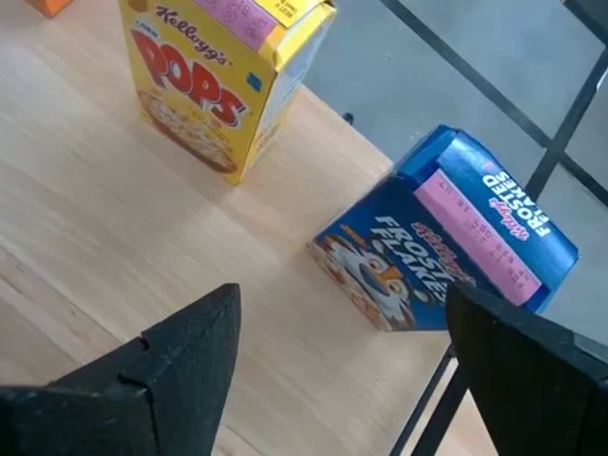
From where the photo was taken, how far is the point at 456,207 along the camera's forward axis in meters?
0.140

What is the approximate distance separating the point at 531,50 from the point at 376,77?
0.866m

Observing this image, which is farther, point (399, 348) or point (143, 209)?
point (399, 348)

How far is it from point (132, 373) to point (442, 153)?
0.393ft

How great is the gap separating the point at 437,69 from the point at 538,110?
0.520 m

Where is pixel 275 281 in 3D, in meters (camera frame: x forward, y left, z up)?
(0.244, 0.017, -0.032)

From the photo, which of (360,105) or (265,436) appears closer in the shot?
(265,436)

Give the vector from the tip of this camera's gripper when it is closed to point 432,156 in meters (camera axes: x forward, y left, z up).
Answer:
(0.034, -0.033, 0.044)

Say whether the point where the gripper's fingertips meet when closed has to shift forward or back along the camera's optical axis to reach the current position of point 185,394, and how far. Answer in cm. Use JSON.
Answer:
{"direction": "back", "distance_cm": 3.7}

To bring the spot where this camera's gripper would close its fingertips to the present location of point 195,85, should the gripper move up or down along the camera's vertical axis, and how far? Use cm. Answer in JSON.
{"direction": "up", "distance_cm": 8.1}

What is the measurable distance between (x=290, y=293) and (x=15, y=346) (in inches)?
9.45

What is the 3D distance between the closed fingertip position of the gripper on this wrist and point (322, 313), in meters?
0.141

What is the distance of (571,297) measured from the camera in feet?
5.220

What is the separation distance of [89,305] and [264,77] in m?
0.151

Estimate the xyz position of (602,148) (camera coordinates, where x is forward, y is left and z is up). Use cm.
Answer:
(185.5, -137.3, 36.4)

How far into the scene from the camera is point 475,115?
1.670m

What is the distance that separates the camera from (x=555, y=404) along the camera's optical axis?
64 mm

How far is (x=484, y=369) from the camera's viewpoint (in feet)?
0.279

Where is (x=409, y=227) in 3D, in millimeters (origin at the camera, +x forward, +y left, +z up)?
(156, -40, 0)

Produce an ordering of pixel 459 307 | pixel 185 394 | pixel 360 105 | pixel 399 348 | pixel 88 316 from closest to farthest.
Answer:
pixel 185 394 < pixel 459 307 < pixel 88 316 < pixel 399 348 < pixel 360 105

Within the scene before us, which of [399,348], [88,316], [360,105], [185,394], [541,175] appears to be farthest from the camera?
[541,175]

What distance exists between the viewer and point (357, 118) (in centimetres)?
150.0

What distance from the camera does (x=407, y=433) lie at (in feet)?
0.801

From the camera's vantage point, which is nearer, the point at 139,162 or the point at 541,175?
the point at 139,162

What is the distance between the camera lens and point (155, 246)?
9.06 inches

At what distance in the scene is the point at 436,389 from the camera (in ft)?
0.843

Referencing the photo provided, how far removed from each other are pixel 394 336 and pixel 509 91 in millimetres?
1846
